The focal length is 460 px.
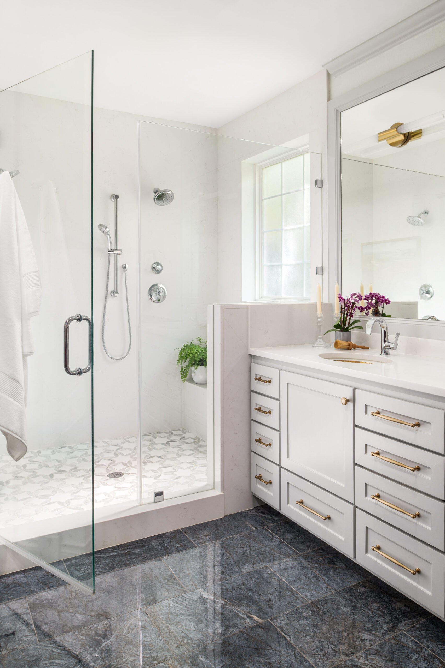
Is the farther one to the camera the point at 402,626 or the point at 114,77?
the point at 114,77

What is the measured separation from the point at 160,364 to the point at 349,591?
126 centimetres

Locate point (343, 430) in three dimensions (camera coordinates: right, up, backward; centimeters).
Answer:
(48, -39, -183)

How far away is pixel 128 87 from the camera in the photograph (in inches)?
115

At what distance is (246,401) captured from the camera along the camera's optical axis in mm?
2408

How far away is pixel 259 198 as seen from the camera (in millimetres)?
2486

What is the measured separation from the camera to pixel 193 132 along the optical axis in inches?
88.0

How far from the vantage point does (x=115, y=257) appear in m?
2.57

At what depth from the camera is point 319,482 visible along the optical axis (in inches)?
77.2

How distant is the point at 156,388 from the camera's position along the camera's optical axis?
7.37 ft

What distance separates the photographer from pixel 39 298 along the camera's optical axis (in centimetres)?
153

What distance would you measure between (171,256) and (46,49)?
1374 millimetres

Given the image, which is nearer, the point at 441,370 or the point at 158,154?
the point at 441,370

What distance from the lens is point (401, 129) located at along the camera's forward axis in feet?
7.32

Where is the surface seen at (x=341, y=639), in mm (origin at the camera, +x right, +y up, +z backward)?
(392, -1004, -1499)

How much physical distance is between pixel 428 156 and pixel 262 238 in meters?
0.90

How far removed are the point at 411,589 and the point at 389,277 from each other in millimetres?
1430

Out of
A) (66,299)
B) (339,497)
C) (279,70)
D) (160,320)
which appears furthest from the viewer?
(279,70)

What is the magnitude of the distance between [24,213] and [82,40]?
1.41 metres

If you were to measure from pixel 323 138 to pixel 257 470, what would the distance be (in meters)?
1.93

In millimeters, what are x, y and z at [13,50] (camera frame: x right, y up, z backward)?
(-1119, 1521, -2443)

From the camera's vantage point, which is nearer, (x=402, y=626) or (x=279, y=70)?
(x=402, y=626)

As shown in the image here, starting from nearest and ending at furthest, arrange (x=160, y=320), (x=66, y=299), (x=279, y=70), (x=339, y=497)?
(x=66, y=299) → (x=339, y=497) → (x=160, y=320) → (x=279, y=70)
